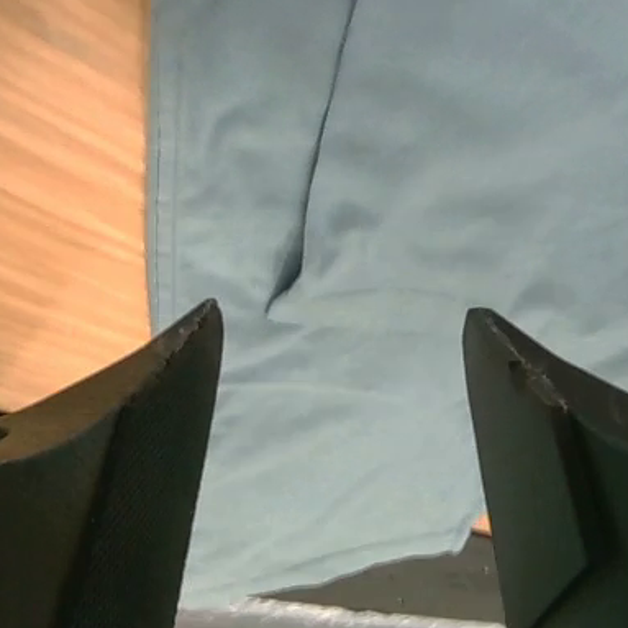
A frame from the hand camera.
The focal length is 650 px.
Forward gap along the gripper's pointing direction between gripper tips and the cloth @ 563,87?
Roughly 10.3 cm.
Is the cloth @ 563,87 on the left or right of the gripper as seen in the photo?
Right.
